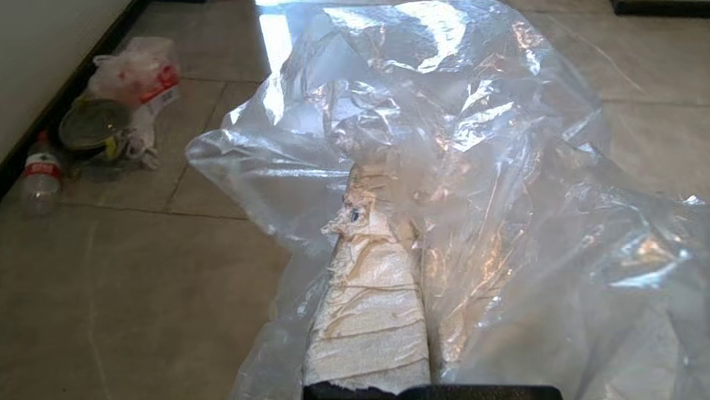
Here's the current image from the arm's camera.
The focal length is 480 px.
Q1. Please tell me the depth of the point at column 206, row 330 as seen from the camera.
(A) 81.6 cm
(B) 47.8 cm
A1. A

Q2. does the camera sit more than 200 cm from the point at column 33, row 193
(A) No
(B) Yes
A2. A

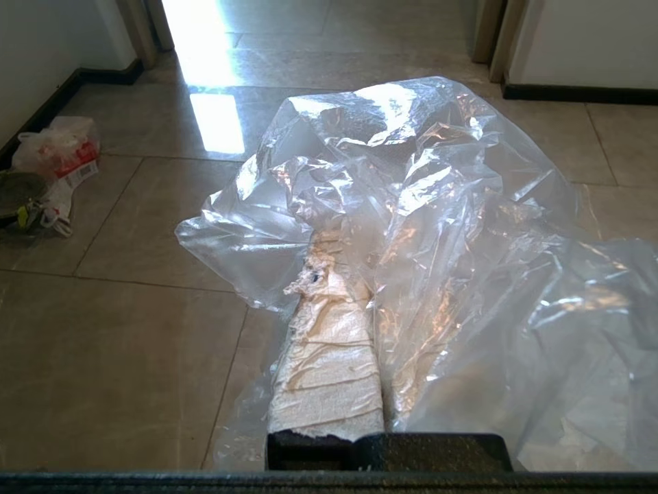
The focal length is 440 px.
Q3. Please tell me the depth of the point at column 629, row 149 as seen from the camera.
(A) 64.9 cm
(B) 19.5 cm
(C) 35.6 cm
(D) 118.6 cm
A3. D

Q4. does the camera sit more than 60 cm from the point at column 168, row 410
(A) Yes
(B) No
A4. A

